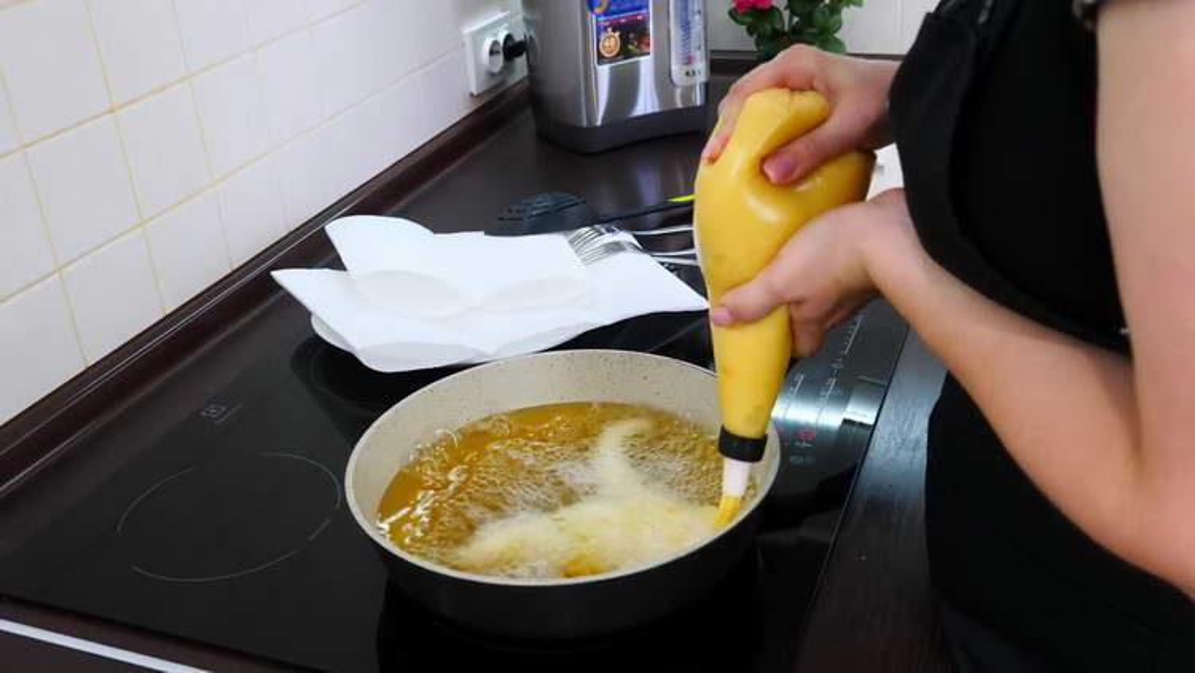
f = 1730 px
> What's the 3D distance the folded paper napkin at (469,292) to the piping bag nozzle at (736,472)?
About 38.5 cm
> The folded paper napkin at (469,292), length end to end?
About 31.9 cm
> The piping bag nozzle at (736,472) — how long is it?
About 5.3 cm
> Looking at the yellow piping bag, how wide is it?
About 9.8 cm
